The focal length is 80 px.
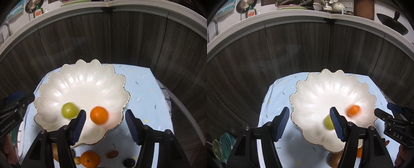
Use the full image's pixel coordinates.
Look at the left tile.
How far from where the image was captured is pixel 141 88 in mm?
270

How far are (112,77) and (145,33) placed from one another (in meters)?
0.273

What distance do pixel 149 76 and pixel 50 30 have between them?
1.783 feet

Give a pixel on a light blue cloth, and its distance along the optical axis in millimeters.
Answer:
[141,91], 262 millimeters

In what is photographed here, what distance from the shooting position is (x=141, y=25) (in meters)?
0.278

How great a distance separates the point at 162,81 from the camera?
0.324 m

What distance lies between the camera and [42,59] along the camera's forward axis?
14.74 inches

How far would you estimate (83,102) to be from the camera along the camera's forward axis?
0.251 meters

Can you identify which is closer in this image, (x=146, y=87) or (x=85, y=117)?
(x=85, y=117)

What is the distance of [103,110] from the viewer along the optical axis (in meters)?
0.193

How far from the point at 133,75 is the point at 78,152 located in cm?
32.8

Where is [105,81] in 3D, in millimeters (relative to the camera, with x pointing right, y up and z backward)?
(6, 10, -275)

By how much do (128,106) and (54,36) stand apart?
19.55 inches

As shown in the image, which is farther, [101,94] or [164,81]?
[164,81]

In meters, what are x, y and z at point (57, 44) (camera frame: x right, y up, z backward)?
(-0.263, 0.236, -0.383)

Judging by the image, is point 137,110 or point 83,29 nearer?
point 137,110

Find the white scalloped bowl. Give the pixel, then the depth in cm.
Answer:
[83,72], 30.0 cm

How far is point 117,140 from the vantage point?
169mm

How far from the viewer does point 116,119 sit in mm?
162
